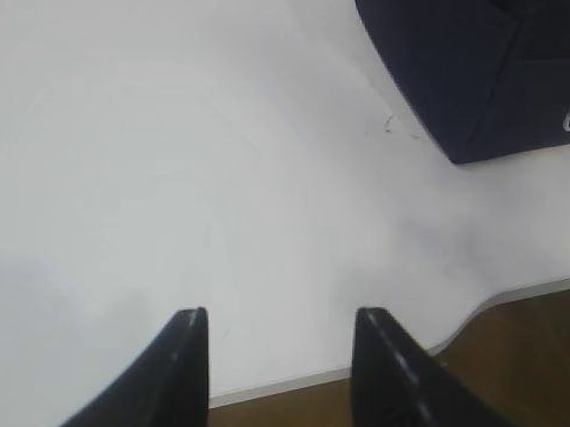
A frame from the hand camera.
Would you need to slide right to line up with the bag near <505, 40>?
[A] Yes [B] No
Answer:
[A] Yes
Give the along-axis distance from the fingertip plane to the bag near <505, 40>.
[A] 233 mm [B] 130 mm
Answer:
[A] 233 mm
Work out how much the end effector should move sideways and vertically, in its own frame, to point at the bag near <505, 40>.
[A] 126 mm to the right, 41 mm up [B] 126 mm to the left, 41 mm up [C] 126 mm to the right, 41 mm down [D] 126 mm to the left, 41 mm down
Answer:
[A] 126 mm to the right, 41 mm up
